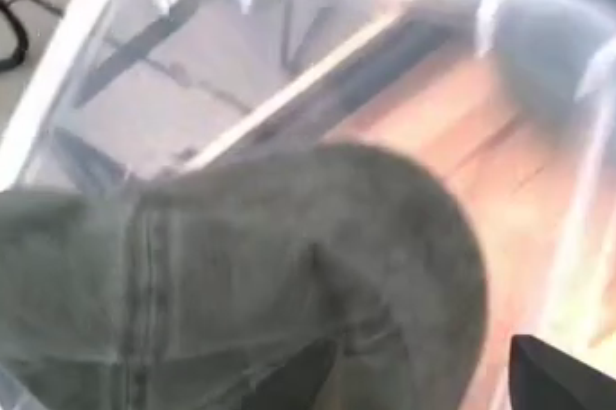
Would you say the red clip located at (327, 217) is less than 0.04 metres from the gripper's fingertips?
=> not in this picture
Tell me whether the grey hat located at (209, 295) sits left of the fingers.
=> yes
